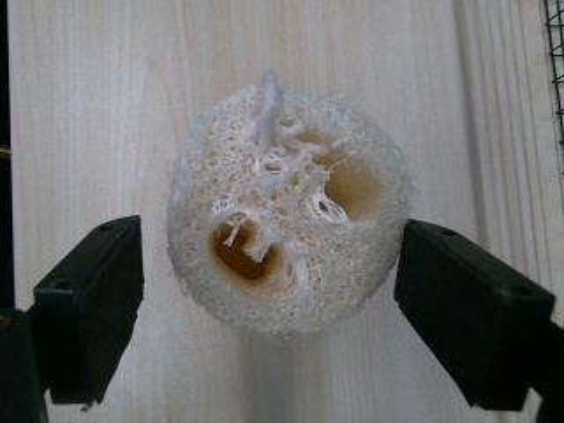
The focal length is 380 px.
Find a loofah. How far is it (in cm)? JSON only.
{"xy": [288, 207], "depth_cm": 9.2}
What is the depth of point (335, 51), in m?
0.173
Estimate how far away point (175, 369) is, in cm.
16.7
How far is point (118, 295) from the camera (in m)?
0.083
